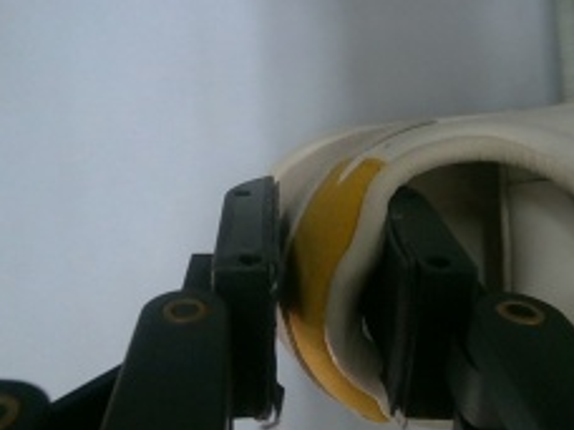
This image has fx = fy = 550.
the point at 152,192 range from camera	179 mm.
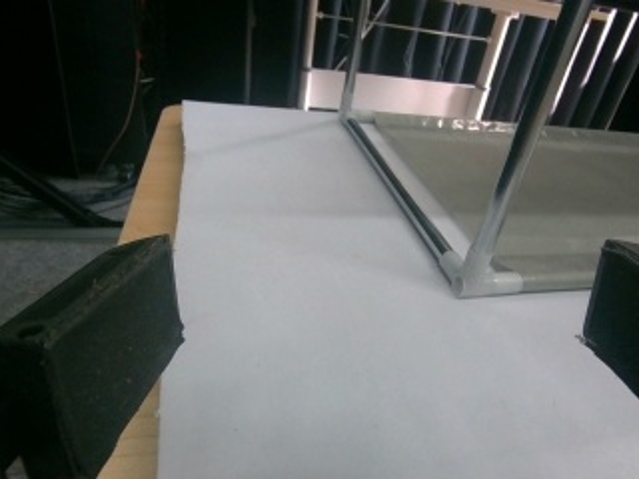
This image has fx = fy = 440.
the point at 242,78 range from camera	1769 mm.
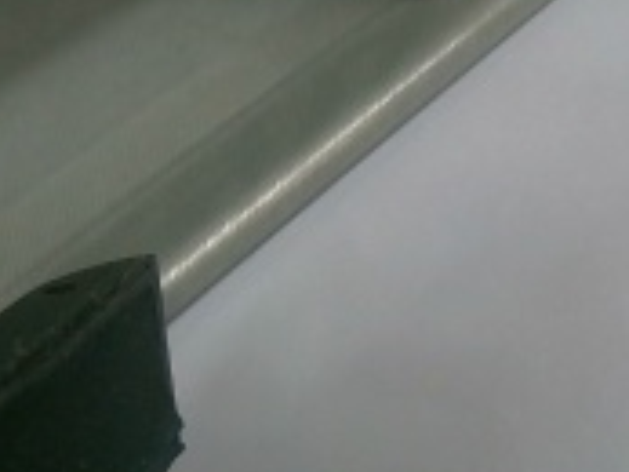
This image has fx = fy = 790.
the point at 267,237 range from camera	167 mm.
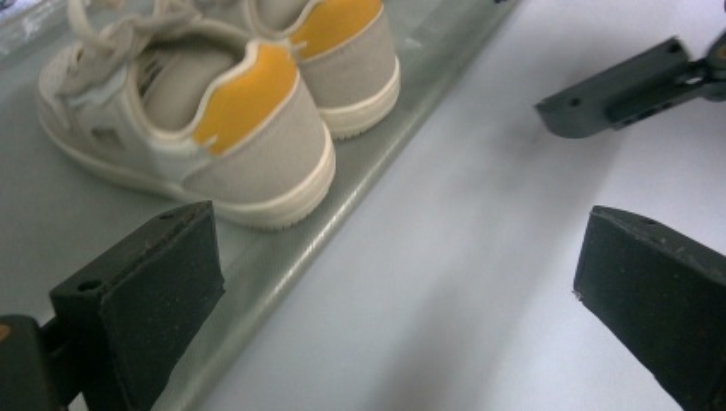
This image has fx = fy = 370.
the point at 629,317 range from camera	77 mm.
